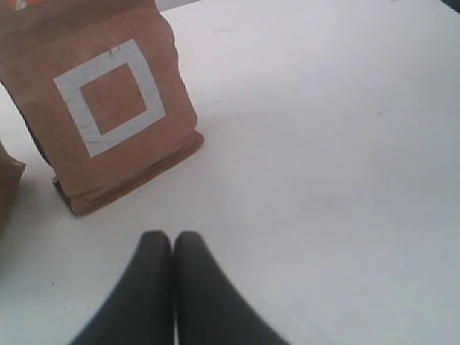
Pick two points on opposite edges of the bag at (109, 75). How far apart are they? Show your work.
True size ≈ 12.7 cm
Edge pixels: (19, 110), (176, 50)
Size in the image = √((176 − 19)² + (110 − 50)²) = 168 px
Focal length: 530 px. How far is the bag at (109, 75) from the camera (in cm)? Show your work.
Distance = focal length × true size ÷ size in the image = 530 × 12.7 ÷ 168 = 40.1 cm
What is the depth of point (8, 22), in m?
0.354
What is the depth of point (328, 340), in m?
0.282
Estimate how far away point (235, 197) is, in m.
0.394
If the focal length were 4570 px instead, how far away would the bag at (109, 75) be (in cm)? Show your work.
Distance = focal length × true size ÷ size in the image = 4570 × 12.7 ÷ 168 = 345.5 cm
